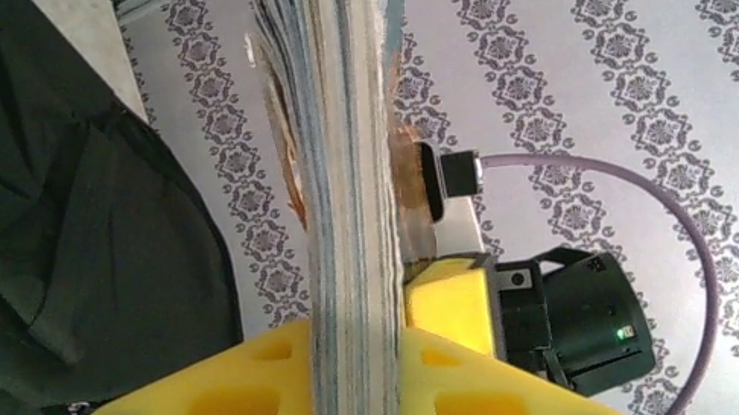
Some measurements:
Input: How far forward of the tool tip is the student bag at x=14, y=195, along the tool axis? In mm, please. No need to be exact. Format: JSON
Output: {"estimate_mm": 247}
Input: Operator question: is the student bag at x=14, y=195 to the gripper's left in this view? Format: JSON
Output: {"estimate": true}
